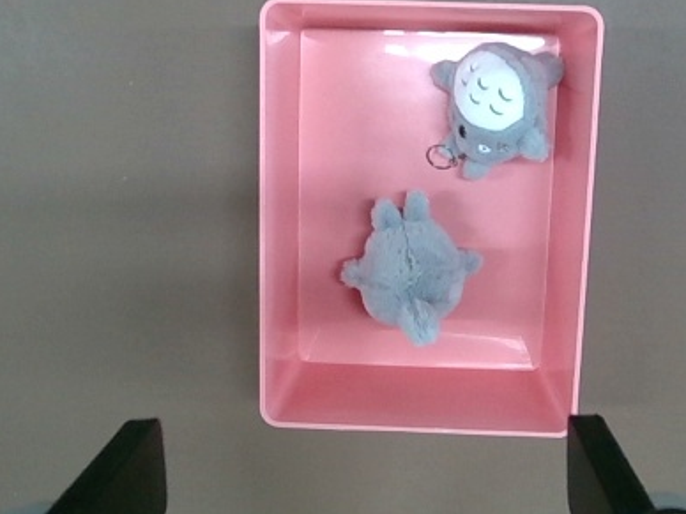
- how to center the jaws on the pink bin near [354, 110]? left or right, up or down, how much
- 0.033 m left, then 0.069 m up.
- to reach the grey plush toy near [409, 274] do the jaws go right? True or false?
- True.
- I want to know how far the pink bin near [354, 110] is from the camera.
- 0.585 m.
